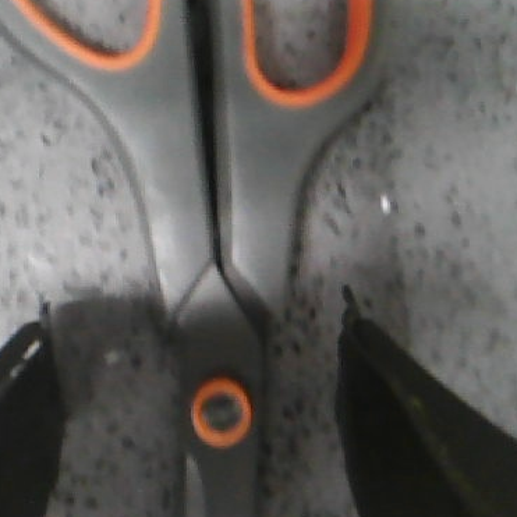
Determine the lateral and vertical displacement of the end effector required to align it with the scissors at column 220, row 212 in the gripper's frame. 0.2 in right, 0.9 in up
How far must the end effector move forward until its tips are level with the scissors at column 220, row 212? 0.7 in
